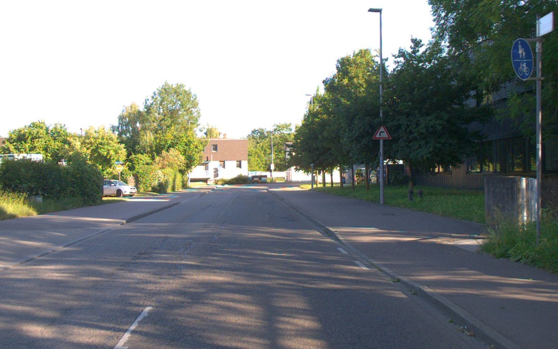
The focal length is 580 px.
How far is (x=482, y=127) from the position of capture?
29.1m

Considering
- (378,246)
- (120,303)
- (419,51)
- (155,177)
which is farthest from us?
(155,177)

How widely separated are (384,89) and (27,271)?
63.4 ft

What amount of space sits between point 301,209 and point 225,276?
16.1 meters

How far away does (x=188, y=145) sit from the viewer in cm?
7025

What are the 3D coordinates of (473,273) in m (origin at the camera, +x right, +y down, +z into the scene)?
(2.73, 1.32, 8.17)

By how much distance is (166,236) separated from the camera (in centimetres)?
1371

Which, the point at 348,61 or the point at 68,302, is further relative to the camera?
the point at 348,61

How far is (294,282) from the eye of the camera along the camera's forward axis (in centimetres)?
795

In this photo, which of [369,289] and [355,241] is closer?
[369,289]

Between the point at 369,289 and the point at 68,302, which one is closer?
the point at 68,302

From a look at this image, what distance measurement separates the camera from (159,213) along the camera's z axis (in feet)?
75.0

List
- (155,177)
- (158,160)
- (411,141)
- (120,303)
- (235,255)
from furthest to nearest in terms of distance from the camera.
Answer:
(158,160)
(155,177)
(411,141)
(235,255)
(120,303)

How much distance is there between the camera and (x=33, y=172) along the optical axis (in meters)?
25.3

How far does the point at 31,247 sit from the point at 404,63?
20.1 metres

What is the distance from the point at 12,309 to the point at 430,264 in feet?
19.8

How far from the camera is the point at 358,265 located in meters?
9.40

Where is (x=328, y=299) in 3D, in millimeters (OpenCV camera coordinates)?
(584, 1405, 6847)

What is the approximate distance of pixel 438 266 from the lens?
887 cm

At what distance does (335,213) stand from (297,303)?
535 inches

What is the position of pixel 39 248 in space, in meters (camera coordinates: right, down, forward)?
(-5.09, 1.50, 12.22)

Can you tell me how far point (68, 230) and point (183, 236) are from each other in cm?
392

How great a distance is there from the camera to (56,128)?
186 feet
